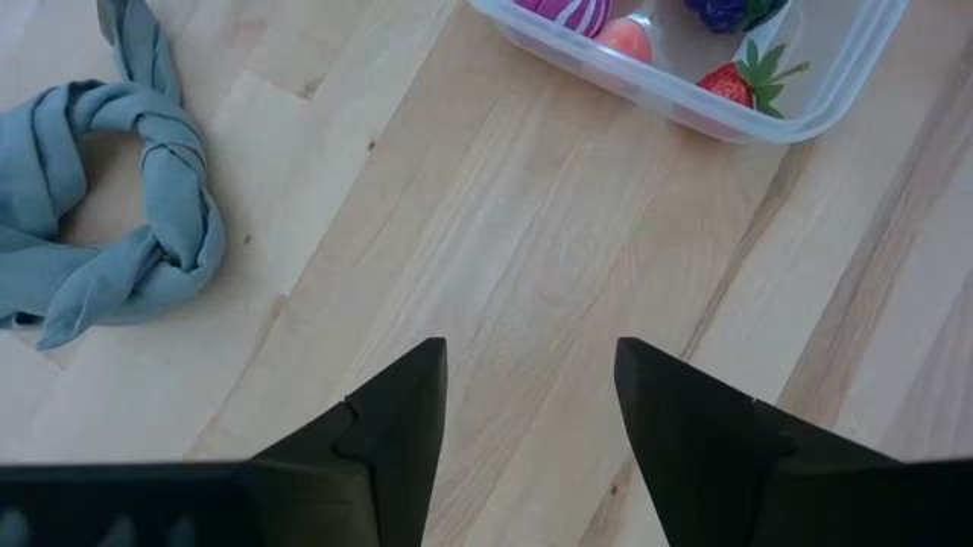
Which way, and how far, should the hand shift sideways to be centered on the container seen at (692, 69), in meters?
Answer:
0.090 meters right
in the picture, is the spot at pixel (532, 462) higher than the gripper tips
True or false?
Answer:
false
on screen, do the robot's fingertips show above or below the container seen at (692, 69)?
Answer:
below
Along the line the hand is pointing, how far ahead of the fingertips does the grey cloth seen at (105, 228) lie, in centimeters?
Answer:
about 16.9 centimeters
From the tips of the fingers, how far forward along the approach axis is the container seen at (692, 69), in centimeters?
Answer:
about 17.0 centimeters
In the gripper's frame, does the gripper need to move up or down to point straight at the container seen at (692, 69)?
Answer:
up
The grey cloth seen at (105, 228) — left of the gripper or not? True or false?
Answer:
true
